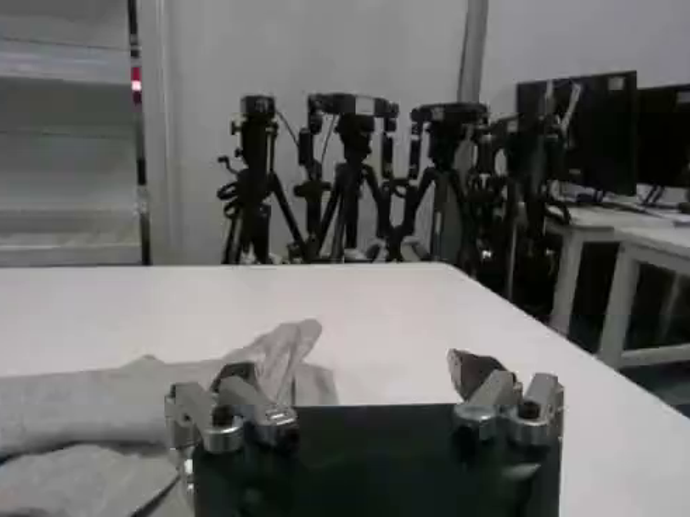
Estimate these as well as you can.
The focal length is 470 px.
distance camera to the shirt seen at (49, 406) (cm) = 29
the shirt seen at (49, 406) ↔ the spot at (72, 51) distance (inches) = 50
